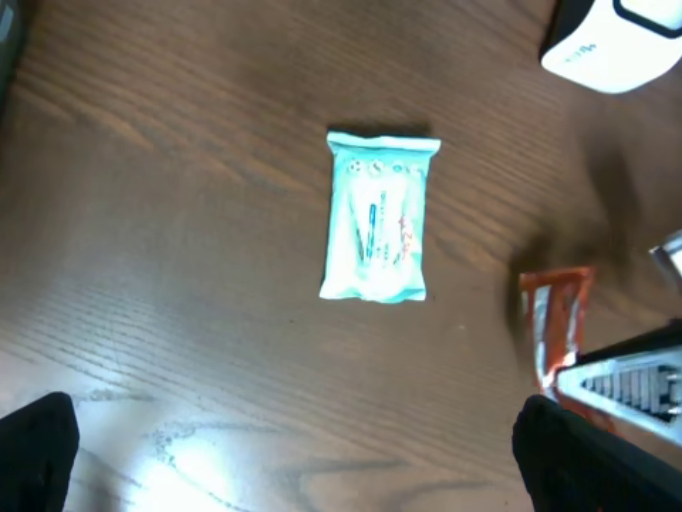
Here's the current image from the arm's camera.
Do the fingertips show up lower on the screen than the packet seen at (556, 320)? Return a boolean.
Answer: true
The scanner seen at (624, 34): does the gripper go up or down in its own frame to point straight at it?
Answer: up
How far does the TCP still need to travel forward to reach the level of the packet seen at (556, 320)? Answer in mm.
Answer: 206
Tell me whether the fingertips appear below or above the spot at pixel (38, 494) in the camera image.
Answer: above
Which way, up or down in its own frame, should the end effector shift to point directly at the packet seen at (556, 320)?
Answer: down
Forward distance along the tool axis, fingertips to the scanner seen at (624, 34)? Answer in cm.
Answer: 31.5
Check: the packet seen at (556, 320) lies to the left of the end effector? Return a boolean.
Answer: false
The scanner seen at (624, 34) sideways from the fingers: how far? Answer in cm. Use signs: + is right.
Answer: 25.2
